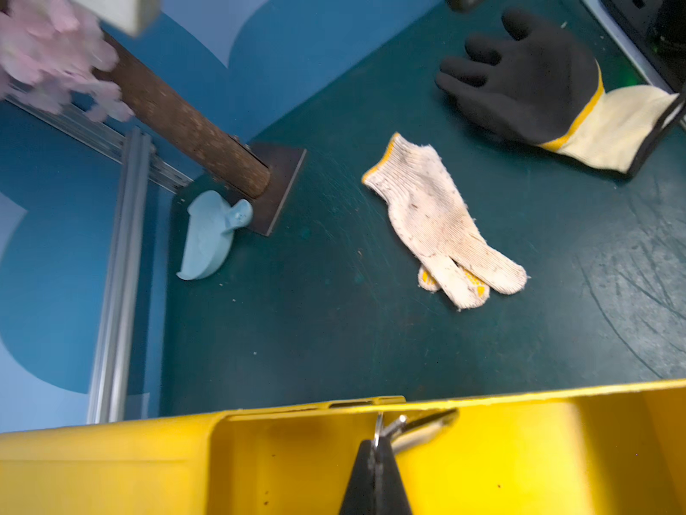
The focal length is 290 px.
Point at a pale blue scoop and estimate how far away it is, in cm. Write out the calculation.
Position in the image: (215, 219)
Edge pixels: (201, 278), (223, 199)
Size in the image = √((223 - 201)² + (278 - 199)²) = 82 px
Real size ≈ 12.4 cm
Distance from the camera = focal length × real size / size in the image = 290 × 12.4 / 82 = 43.9 cm
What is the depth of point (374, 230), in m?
0.359
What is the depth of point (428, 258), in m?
0.309
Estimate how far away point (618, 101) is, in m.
0.262
